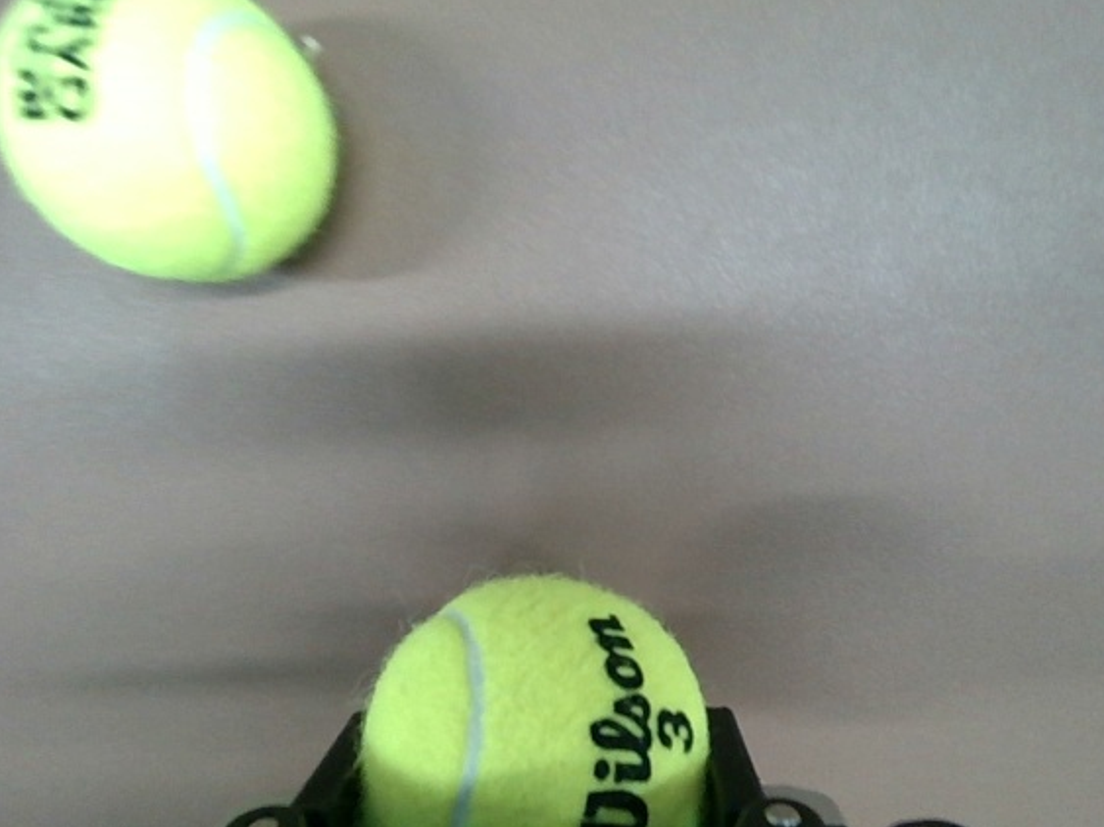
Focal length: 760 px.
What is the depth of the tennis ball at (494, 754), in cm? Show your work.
Actual size ≈ 5.7 cm
Endpoints: (361, 754), (706, 754)
Apparent size = 706 − 361 = 345 px
Depth = focal length × actual size ÷ apparent size = 760 × 5.7 ÷ 345 = 12.6 cm
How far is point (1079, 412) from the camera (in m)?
0.199
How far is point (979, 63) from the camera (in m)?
0.184
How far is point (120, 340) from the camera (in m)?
0.221
